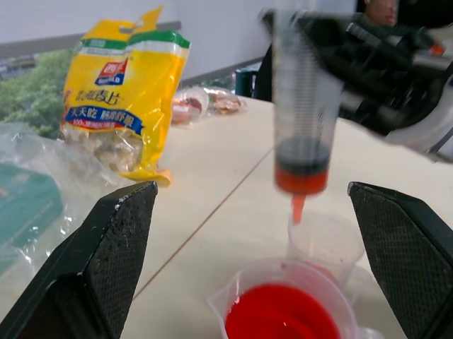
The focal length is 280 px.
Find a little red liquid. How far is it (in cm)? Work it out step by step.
Pixel: (271, 311)
Opposite edges: (230, 311), (326, 311)
Size in the image = 326 - 230 = 96 px
Real size ≈ 7.5 cm
Depth = focal length * real size / size in the image = 280 * 7.5 / 96 = 21.9 cm
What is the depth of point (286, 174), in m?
0.20
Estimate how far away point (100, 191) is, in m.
0.41
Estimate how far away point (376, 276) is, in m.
0.08
